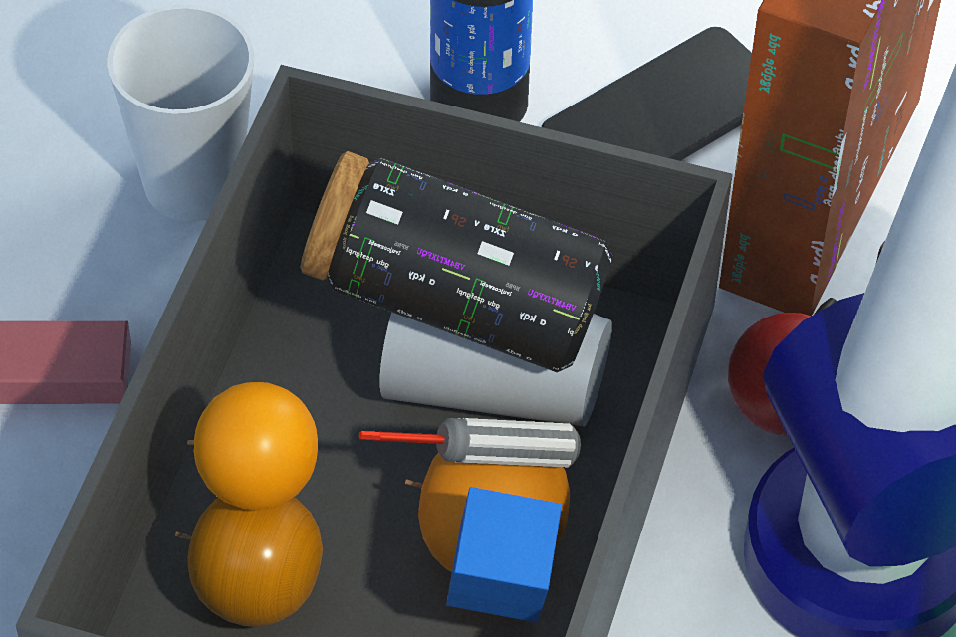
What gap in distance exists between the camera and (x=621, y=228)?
156.2cm

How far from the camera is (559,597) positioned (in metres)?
1.48

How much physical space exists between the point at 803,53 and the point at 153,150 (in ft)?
1.26

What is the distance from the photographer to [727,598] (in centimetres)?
148.6

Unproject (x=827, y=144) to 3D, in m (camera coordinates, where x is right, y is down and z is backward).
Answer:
(0.186, -0.093, -1.478)

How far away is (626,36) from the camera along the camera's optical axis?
5.677ft

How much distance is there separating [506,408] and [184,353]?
17.7cm

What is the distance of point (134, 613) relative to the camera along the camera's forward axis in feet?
4.83

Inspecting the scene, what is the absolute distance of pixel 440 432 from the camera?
4.632ft

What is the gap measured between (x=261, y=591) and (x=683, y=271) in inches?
12.70

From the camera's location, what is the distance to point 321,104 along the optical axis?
1556 millimetres

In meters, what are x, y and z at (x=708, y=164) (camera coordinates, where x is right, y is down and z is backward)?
(0.139, -0.092, -1.669)

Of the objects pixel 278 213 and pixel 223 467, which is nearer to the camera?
pixel 223 467

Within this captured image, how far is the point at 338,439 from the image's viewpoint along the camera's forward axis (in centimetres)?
154.0

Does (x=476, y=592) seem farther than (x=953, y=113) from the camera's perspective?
Yes

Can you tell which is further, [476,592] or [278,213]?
[278,213]

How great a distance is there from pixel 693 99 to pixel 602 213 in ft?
0.54
